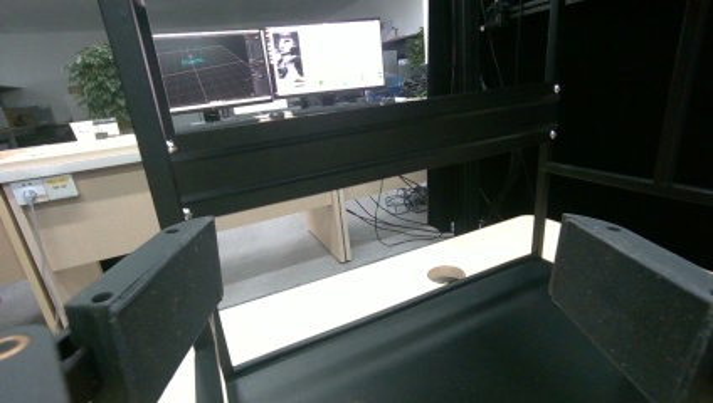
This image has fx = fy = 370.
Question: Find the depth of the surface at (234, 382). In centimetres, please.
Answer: That's 27.5 cm.

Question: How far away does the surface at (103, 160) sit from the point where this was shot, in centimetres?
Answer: Maybe 122.7 cm.

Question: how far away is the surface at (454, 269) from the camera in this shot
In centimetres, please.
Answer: Depth: 42.9 cm.

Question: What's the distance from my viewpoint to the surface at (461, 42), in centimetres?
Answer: Around 129.9 cm.

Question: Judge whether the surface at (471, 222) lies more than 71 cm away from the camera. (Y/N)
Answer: Y

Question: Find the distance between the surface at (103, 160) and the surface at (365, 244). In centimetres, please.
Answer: Approximately 129.5 cm.

